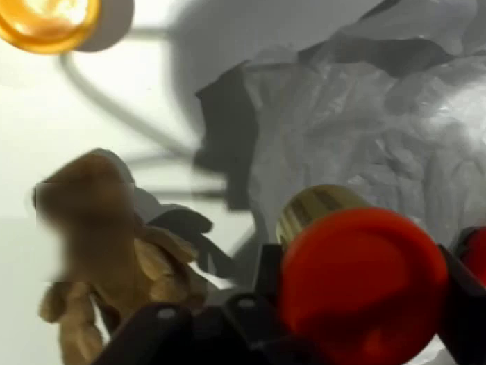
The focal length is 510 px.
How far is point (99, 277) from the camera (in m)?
0.26
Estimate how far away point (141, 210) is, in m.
0.31
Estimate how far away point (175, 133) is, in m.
0.30
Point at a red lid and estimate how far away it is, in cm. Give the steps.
Location: (364, 280)
Edge pixels: (301, 233), (429, 341)
Span in the image = sqrt((429 - 301)^2 + (341 - 233)^2) = 167 px
Real span: about 4.9 cm
Depth = focal length * real span / span in the image = 510 * 4.9 / 167 = 15.0 cm
